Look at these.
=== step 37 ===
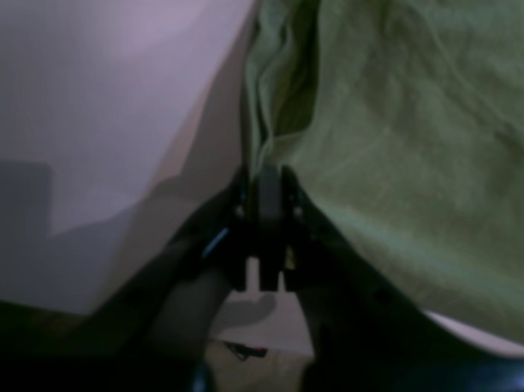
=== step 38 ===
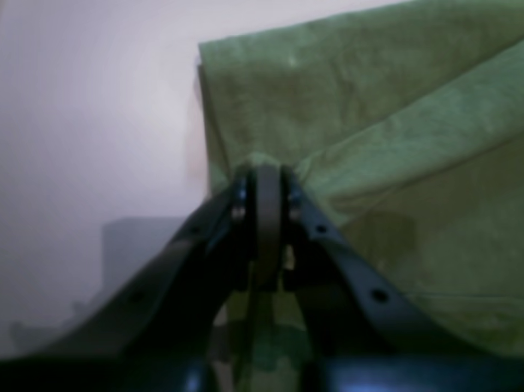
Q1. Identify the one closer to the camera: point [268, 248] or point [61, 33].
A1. point [268, 248]

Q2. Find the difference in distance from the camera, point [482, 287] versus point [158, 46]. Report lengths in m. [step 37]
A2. approx. 0.046 m

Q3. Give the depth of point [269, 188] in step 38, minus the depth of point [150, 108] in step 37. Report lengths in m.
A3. -0.025 m

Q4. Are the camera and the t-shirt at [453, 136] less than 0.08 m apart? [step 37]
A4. no

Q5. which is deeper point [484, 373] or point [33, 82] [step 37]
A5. point [33, 82]

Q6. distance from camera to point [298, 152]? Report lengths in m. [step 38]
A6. approx. 0.133 m

